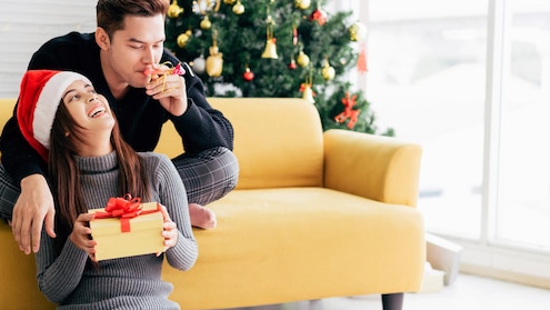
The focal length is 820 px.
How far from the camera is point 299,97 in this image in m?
3.74

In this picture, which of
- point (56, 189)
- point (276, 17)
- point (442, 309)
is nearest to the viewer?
point (56, 189)

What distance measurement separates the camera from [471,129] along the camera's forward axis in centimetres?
397

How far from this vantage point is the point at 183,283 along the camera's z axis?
2.41m

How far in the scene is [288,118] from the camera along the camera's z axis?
3.20m

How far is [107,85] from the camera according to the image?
2305 mm

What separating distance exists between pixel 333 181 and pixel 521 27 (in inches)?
48.1

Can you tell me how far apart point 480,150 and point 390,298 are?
1445 millimetres

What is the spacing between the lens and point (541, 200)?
371 cm

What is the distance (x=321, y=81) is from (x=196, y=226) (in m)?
1.51

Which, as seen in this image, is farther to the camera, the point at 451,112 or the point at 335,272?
the point at 451,112

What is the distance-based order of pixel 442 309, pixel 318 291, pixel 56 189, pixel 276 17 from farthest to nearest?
pixel 276 17 > pixel 442 309 > pixel 318 291 > pixel 56 189

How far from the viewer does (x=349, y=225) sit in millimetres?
2598

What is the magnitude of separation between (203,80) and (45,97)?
1741 mm

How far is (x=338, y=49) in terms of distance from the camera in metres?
3.82

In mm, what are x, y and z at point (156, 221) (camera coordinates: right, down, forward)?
(-271, 152, 1865)

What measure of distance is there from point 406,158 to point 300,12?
121 centimetres

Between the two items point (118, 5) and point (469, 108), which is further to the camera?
point (469, 108)

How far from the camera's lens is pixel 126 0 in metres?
2.10

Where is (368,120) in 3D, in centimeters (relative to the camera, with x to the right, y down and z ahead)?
(46, -17, 405)

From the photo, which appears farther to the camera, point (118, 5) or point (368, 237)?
point (368, 237)

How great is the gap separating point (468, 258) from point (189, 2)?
1.71m

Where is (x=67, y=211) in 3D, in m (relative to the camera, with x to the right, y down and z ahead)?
(-0.50, 0.14, 1.98)
